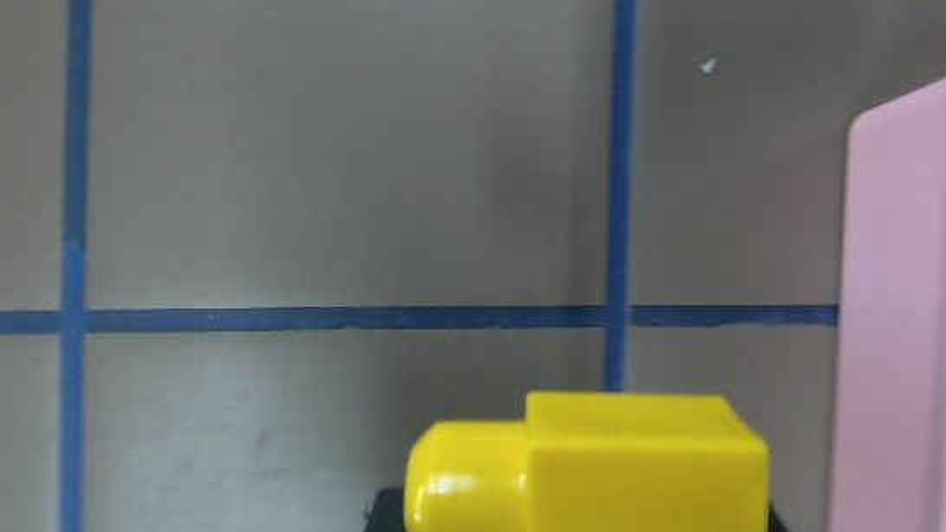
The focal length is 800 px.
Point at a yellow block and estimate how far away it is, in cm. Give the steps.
Position in the image: (619, 505)
Edge pixels: (406, 520), (764, 520)
Size in the image = 764 − 406 = 358 px
Actual size ≈ 5.8 cm
Depth = focal length × actual size ÷ size in the image = 800 × 5.8 ÷ 358 = 13.0 cm
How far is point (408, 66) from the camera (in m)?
0.361
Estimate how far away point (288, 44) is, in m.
0.356
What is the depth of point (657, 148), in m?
0.373
